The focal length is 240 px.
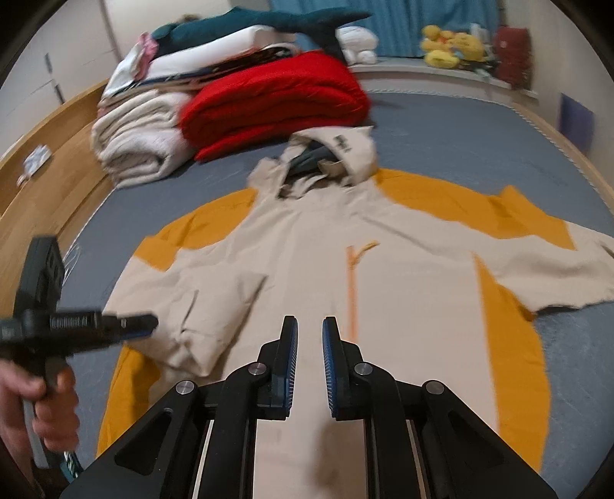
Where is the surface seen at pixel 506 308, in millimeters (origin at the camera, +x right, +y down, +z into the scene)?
(234, 57, 206)

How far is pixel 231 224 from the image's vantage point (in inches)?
15.49

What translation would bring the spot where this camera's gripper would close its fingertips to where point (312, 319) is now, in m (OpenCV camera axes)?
(0.003, 0.028, 0.129)

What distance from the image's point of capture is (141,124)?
1.962 ft

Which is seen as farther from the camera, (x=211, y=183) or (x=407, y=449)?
(x=211, y=183)

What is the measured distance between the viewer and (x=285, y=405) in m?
0.068

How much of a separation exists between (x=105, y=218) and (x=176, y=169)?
1.155 ft

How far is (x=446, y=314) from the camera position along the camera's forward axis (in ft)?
0.742

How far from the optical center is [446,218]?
0.313 meters

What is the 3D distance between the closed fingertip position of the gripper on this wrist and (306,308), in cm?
14.1

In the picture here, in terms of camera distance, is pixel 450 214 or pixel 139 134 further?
pixel 139 134

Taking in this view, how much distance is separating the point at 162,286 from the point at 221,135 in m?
0.514

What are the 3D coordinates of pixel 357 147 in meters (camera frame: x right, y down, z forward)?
(0.082, -0.188, 0.362)

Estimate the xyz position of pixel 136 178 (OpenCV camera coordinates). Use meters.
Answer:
(-0.685, -0.327, 0.731)

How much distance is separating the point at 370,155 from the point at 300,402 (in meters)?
0.360

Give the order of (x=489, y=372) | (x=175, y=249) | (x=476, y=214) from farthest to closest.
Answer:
(x=175, y=249), (x=476, y=214), (x=489, y=372)

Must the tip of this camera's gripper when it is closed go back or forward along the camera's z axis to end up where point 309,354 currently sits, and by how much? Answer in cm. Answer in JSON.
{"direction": "forward", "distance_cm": 10.4}

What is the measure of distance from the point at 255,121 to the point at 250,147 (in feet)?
0.335

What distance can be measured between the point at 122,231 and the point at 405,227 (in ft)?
2.338

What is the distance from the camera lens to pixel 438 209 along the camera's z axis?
0.326 m

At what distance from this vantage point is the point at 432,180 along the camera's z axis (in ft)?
1.224

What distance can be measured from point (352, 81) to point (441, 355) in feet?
2.102

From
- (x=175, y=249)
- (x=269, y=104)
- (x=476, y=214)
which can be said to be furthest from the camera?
(x=269, y=104)

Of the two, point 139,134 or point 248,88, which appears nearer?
point 248,88

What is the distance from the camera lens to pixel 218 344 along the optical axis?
0.245 metres

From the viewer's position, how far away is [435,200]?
0.339 meters

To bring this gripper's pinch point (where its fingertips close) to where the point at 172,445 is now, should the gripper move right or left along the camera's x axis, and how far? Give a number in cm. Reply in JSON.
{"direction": "left", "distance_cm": 3.9}
